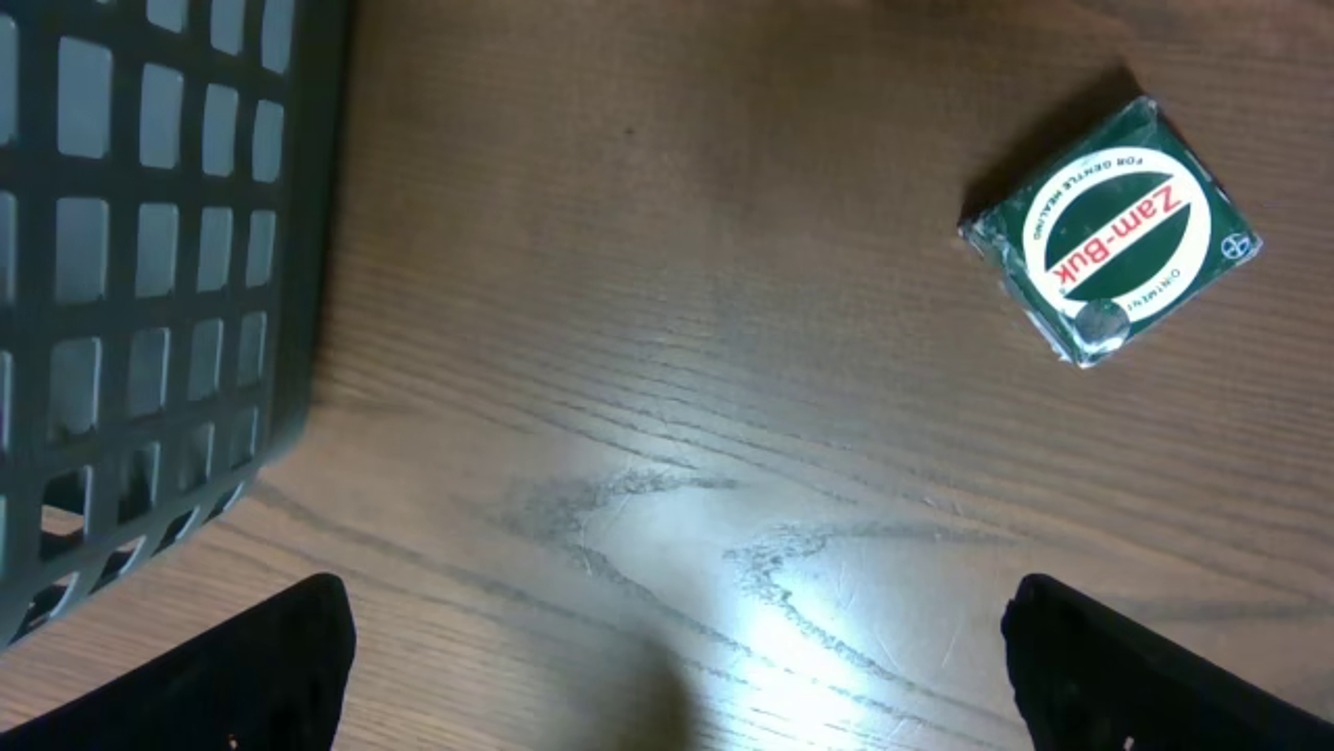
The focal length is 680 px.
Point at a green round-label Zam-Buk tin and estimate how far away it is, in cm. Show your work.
Position in the image: (1118, 232)
Edges: (1057, 161), (1166, 314)
Size in the image = √((1166 - 1057)² + (314 - 161)²) = 188 px
Actual size ≈ 6.1 cm
Depth = focal length · actual size / size in the image = 680 · 6.1 / 188 = 22.1 cm
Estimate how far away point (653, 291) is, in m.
0.268
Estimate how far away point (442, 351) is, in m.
0.288
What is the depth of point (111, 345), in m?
0.180
